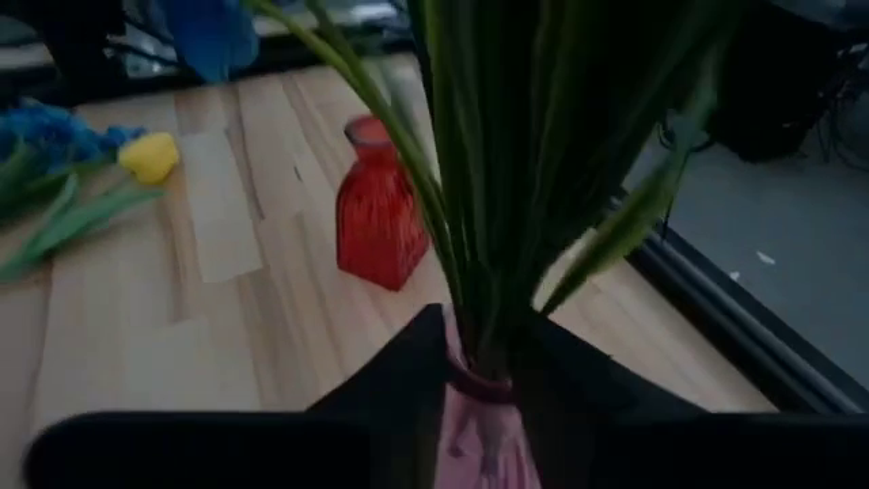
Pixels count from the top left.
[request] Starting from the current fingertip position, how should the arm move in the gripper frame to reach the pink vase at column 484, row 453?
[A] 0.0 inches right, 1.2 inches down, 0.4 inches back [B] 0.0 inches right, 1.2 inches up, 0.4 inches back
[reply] A
